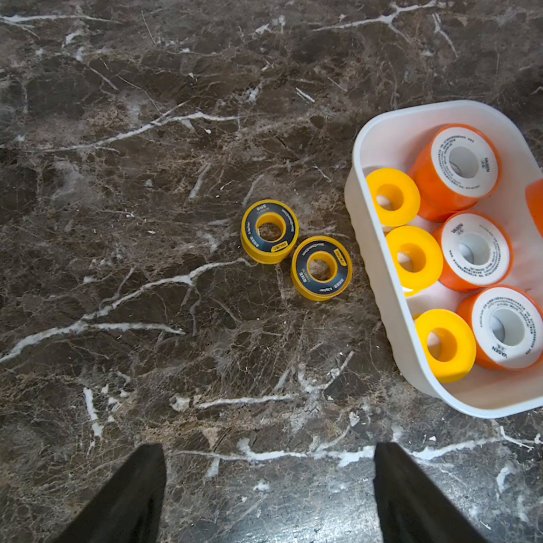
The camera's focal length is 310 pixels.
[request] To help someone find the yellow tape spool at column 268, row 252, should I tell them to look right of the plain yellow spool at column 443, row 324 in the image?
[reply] no
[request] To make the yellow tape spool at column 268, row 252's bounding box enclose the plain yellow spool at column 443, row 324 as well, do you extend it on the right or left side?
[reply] right
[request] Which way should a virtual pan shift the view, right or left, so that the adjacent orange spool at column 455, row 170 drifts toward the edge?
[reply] left
